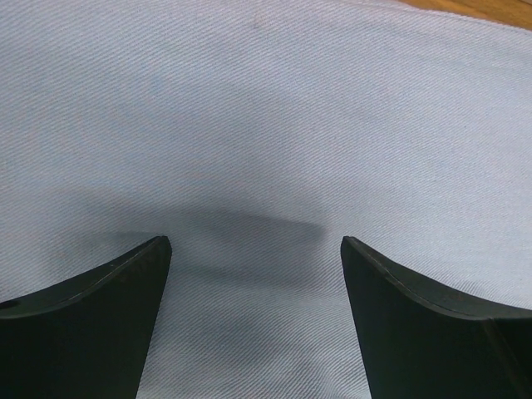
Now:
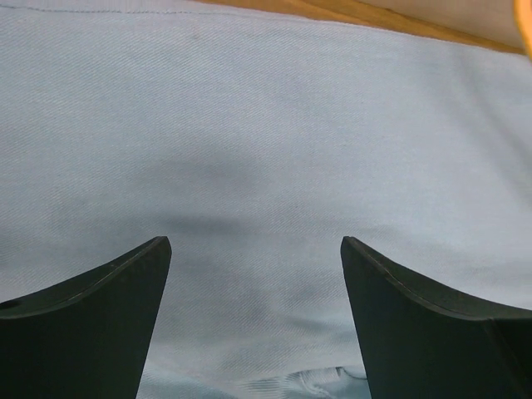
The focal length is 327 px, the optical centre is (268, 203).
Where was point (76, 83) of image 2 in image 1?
[87, 84]
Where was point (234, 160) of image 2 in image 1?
[295, 198]
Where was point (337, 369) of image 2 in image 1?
out of view
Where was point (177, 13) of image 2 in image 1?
out of view
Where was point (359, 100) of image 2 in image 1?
[463, 125]
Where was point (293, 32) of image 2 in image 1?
[390, 25]
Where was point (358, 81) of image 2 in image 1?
[466, 98]
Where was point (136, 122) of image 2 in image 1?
[168, 143]
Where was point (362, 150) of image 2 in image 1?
[458, 190]
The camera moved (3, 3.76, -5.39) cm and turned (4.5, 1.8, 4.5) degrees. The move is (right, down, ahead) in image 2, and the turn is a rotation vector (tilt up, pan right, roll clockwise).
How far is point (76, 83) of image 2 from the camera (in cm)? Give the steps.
Match in image 1: (87, 84)
Lens distortion: small
Without the rotation = (87, 84) rotated by (-4.5, -1.8, -4.5) degrees = (70, 125)
Shift in y = 125 - 83 = 42 px
Pixels from centre = 125 - 203 = -78 px
Depth = (focal length × move down - pixels from centre × move ahead) / shift = (327 × 3.76 - (-78) × (-5.39)) / 42 = (1229.52 - 420.42) / 42 = 809.1 / 42 = 19.3 cm
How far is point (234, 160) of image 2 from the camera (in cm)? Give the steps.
Match in image 1: (295, 198)
Lens distortion: small
Without the rotation = (295, 198) rotated by (-4.5, -1.8, -4.5) degrees = (285, 222)
Shift in y = 222 - 160 = 62 px
Pixels from centre = 222 - 203 = 19 px
Depth = (focal length × move down - pixels from centre × move ahead) / shift = (327 × 3.76 - 19 × (-5.39)) / 62 = (1229.52 - (-102.41)) / 62 = 1331.93 / 62 = 21.5 cm
